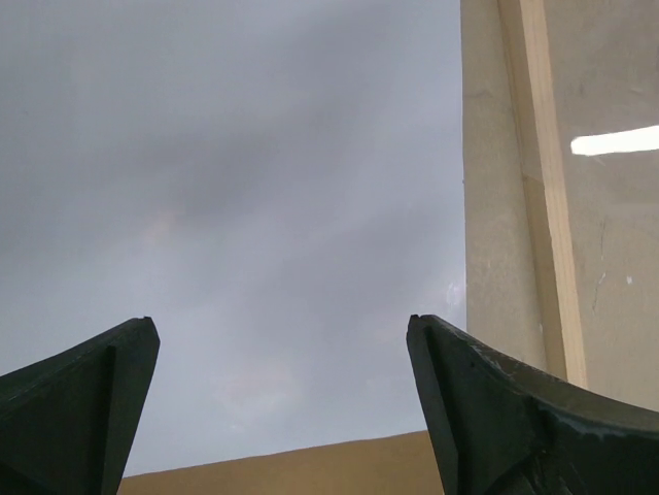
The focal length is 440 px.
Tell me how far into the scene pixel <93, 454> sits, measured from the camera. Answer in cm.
Approx. 10.1cm
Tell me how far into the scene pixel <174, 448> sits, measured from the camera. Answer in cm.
Approx. 27.7cm
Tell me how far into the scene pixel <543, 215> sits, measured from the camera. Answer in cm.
Approx. 29.7cm
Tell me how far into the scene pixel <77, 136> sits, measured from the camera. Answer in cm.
Approx. 23.4cm
